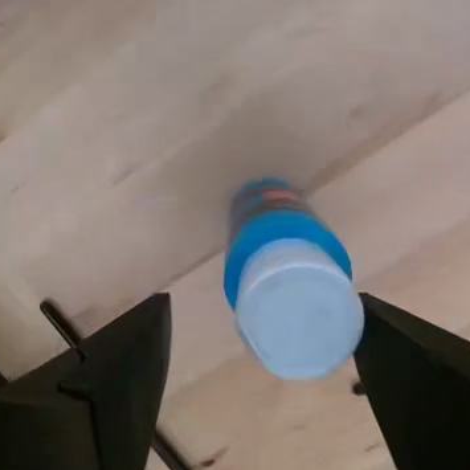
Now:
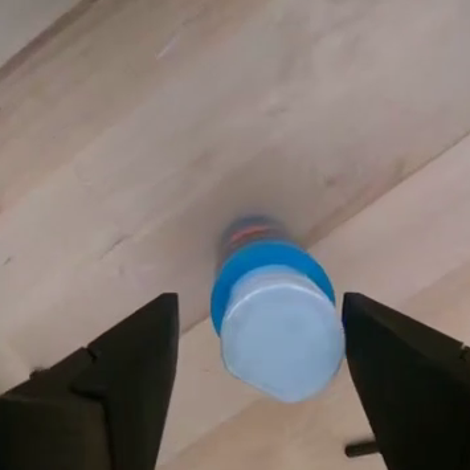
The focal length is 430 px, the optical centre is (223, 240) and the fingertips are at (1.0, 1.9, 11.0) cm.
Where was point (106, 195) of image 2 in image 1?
[114, 122]
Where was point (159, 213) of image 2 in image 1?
[169, 144]
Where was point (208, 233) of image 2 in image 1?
[222, 167]
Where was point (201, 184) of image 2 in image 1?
[213, 115]
